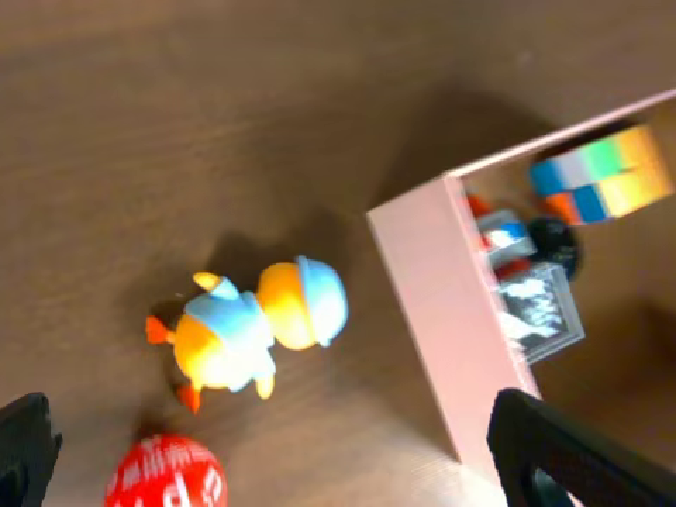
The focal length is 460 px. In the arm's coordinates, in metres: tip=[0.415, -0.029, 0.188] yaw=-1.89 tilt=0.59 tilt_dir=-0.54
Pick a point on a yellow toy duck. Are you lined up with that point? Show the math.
Yellow toy duck: at (230, 323)
Spot straight below the gripper: (233, 349)
Offset right in the image: about -0.002 m
Offset up in the image: about 0.014 m
Image right, in the arm's axes = (cos(yaw), sin(yaw)) = (cos(-1.89), sin(-1.89)) = (-0.314, -0.949)
Image up, in the arm's axes = (-sin(yaw), cos(yaw)) = (0.949, -0.314)
Move = offset right * image right + offset up * image up = -0.002 * (-0.314, -0.949) + 0.014 * (0.949, -0.314) = (0.014, -0.002) m
Target = tip + move = (0.415, -0.029) + (0.014, -0.002) = (0.429, -0.031) m
Distance to move = sqrt(0.014^2 + (-0.002)^2) = 0.014 m
Lined up (within 0.02 m)? 0.014 < 0.02, so yes
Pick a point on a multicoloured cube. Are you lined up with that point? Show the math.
Multicoloured cube: at (603, 180)
Spot straight below the gripper: (233, 349)
Offset right in the image: about 0.231 m
Offset up in the image: about 0.104 m
Image right, in the arm's axes = (cos(yaw), sin(yaw)) = (cos(-1.89), sin(-1.89)) = (-0.314, -0.949)
Image up, in the arm's axes = (-sin(yaw), cos(yaw)) = (0.949, -0.314)
Move = offset right * image right + offset up * image up = 0.231 * (-0.314, -0.949) + 0.104 * (0.949, -0.314) = (0.026, -0.252) m
Target = tip + move = (0.415, -0.029) + (0.026, -0.252) = (0.441, -0.281) m
Distance to move = sqrt(0.026^2 + (-0.252)^2) = 0.253 m
Lined up (within 0.02 m)? 0.253 >= 0.02, so no
